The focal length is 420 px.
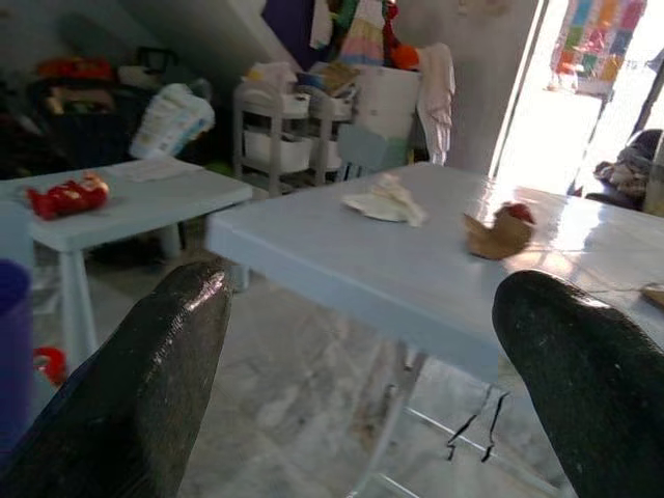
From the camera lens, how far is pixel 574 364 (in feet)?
0.241

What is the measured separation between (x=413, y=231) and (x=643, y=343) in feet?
1.740

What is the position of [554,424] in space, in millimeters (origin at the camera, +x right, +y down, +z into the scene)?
(41, 33, 78)

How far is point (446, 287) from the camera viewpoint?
45.0cm

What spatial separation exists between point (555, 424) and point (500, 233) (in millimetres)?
517

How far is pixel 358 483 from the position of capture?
899 mm

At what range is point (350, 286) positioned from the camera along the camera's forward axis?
426mm

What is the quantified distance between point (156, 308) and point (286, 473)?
1.096 m

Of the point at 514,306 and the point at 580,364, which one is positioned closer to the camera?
the point at 580,364

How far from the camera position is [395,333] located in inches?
15.74

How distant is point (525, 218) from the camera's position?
630mm

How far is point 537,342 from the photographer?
0.085m

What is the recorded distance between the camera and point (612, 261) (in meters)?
0.608

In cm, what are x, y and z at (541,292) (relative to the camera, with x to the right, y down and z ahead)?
(4.3, 0.9, 8.8)

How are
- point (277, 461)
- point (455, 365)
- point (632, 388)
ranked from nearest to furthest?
point (632, 388), point (455, 365), point (277, 461)

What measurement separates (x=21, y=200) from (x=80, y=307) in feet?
1.124

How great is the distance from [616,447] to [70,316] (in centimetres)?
130.6

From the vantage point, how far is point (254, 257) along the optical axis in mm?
479

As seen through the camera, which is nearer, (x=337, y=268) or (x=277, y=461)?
(x=337, y=268)

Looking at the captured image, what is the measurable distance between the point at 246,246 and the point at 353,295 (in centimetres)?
14.5

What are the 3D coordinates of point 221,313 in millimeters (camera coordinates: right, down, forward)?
(-25, 14, 94)

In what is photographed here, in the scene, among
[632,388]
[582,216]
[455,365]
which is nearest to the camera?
[632,388]

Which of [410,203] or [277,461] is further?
[277,461]
